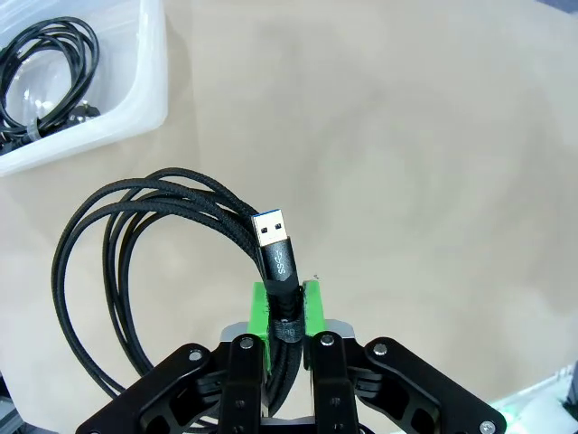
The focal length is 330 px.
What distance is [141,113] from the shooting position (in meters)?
0.226

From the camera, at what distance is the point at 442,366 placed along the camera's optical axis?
0.349 meters

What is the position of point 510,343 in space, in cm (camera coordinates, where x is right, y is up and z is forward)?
(30.4, -16.5, 35.1)

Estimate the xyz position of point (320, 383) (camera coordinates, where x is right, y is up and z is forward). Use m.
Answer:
(0.009, -0.046, 0.086)

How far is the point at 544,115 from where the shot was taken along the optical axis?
0.334 m

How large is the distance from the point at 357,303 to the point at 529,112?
1.117 feet

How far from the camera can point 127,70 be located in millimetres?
312

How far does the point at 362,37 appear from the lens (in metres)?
0.323

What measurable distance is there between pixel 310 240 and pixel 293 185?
5.8 cm

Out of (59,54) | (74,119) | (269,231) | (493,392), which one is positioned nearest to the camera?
(269,231)

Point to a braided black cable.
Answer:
(60, 262)

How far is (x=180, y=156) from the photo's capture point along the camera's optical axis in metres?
0.325

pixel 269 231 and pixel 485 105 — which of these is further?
pixel 485 105

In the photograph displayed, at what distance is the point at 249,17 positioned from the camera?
318 mm

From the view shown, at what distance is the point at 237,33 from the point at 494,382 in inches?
21.87

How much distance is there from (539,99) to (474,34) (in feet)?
0.423

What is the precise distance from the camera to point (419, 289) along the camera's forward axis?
0.341 metres

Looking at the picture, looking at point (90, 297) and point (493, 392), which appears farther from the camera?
point (493, 392)
